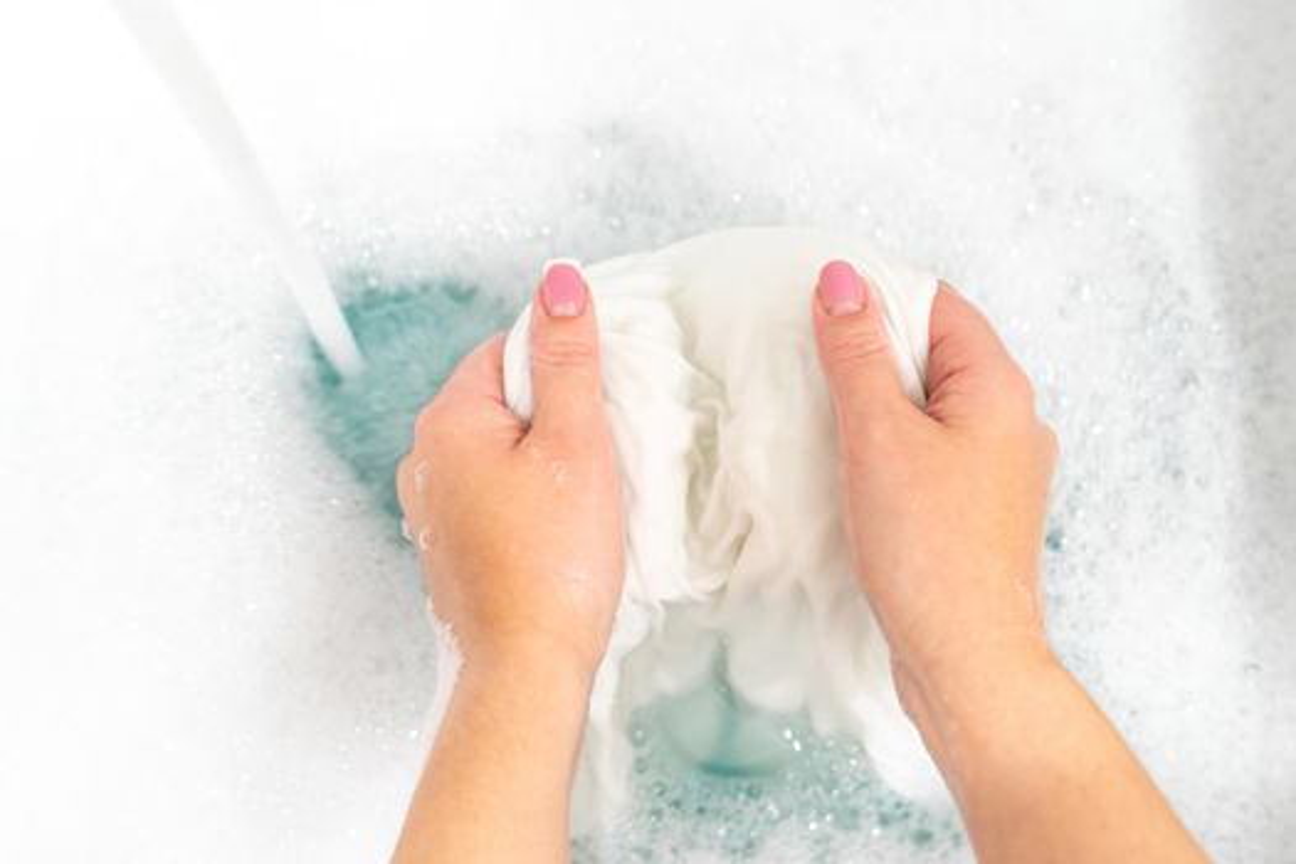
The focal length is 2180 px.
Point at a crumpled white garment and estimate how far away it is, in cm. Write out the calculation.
Position in the image: (736, 494)
Endpoints: (717, 233), (751, 702)
Span in pixels = √((751 - 717)² + (702 - 233)²) = 470 px
True span ≈ 17.0 cm
Distance = focal length × true span / span in pixels = 2180 × 17.0 / 470 = 78.9 cm
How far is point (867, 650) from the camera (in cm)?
79.4
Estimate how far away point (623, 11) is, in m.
0.945
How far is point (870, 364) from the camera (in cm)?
75.1
